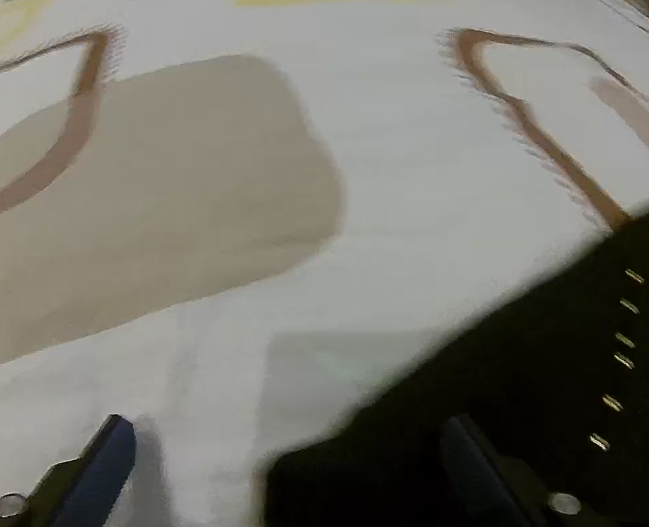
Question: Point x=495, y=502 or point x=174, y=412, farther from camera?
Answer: point x=174, y=412

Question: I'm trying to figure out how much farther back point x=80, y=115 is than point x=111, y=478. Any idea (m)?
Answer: 0.127

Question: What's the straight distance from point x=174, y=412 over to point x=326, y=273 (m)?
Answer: 0.077

